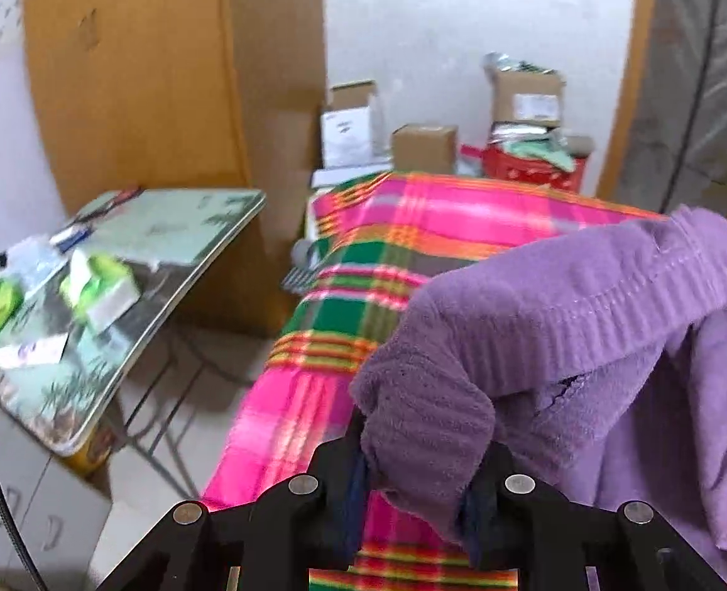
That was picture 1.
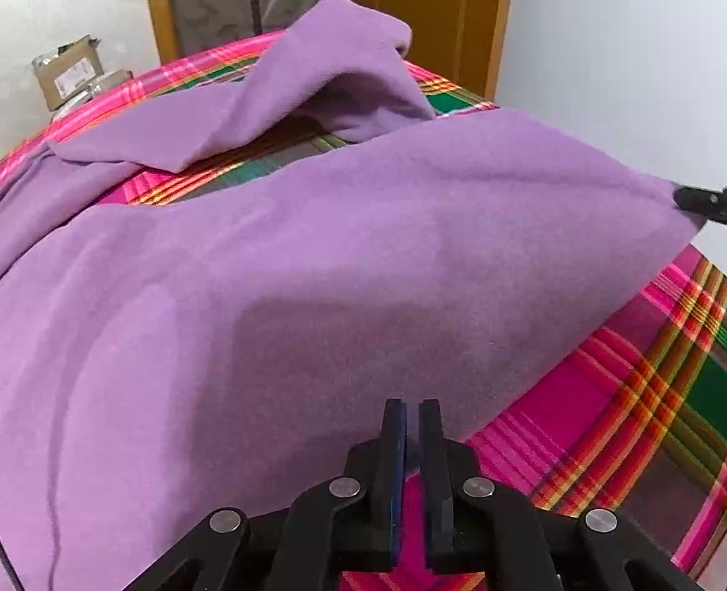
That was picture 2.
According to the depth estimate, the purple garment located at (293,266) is 18 centimeters from the camera.
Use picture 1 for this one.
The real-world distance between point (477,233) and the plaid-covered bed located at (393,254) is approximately 10 centimeters.
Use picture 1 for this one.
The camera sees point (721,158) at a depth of 106 centimeters.
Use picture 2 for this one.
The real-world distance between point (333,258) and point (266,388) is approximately 7 centimeters.
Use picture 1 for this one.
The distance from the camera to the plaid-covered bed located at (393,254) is 33 centimeters.
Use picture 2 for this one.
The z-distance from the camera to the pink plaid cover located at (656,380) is 14 centimeters.
